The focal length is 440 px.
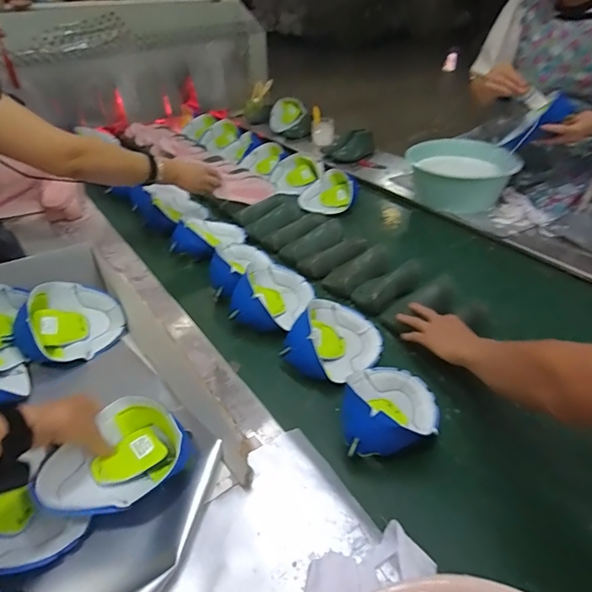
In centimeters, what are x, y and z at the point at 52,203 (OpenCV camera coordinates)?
(-66.1, -25.2, 118.3)

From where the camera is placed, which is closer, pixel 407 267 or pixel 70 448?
pixel 70 448

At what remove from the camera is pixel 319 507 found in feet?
1.827

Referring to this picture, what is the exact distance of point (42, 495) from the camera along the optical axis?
0.505 m

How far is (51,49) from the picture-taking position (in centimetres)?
154.8

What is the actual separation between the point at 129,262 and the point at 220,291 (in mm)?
288

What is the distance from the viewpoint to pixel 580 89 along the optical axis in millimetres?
1180

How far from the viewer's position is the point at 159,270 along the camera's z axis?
111.7 centimetres

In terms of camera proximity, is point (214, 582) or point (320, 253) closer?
point (214, 582)

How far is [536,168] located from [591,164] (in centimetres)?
13.9

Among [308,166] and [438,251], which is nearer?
[438,251]

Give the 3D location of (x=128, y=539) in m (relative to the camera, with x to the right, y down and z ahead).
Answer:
(-0.200, 0.290, 0.520)

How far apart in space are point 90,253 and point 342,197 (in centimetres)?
74.0

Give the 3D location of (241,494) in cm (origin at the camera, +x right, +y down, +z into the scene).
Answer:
(-7.2, 25.9, 56.9)

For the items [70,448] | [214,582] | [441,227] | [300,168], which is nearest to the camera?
[214,582]

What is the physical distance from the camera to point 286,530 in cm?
53.1

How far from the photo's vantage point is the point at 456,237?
3.856 ft

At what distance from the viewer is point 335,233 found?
3.654 feet

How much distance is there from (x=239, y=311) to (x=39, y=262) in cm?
38.1

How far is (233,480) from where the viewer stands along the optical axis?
58.6 centimetres

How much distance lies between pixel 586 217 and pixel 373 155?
29.32 inches

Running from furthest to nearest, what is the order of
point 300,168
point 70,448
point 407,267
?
point 300,168, point 407,267, point 70,448

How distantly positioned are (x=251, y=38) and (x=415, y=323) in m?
1.776
